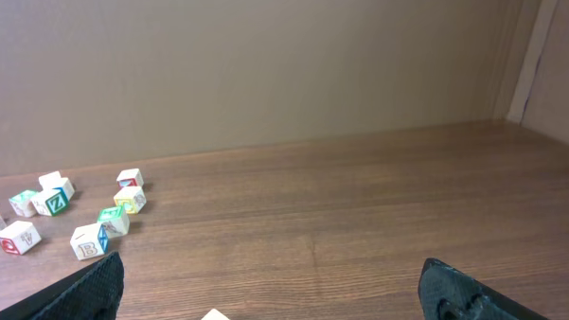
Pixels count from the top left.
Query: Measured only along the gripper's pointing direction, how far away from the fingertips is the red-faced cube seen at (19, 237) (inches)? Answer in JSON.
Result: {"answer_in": 9.5}
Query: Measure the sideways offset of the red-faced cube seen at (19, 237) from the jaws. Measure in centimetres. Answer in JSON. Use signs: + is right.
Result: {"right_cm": -32.7}
